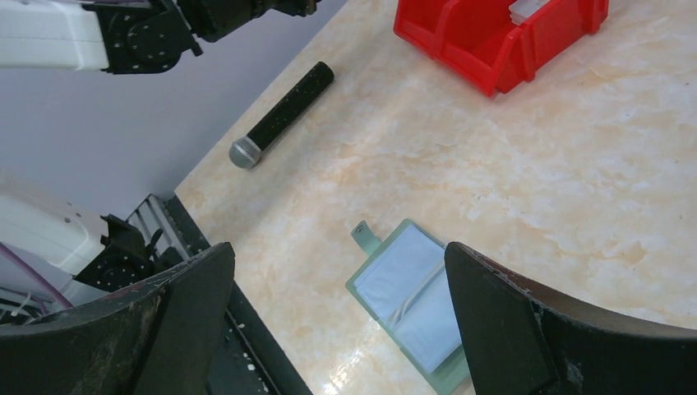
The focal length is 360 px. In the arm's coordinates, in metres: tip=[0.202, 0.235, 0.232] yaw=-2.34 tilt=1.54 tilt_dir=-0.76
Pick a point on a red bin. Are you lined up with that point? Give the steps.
Red bin: pixel (465, 32)
Spot straight below the gripper: (462, 366)
Error right in the image ≈ 0.098 m
Error up in the image ≈ 0.391 m
Image right, in the arm's axes = (cos(yaw), sin(yaw)) = (cos(-2.34), sin(-2.34)) = (-0.696, -0.718)
Image up, in the arm's axes = (-sin(yaw), cos(yaw)) = (0.718, -0.696)
Move = error right * image right + error up * image up = 0.098 * (-0.696, -0.718) + 0.391 * (0.718, -0.696) = (0.213, -0.342) m
Goal = tip + move = (0.202, 0.235) + (0.213, -0.342) = (0.415, -0.107) m
Length of the move = sqrt(0.213^2 + (-0.342)^2) = 0.403 m
Lined up (within 0.02 m)? 0.403 >= 0.02, so no
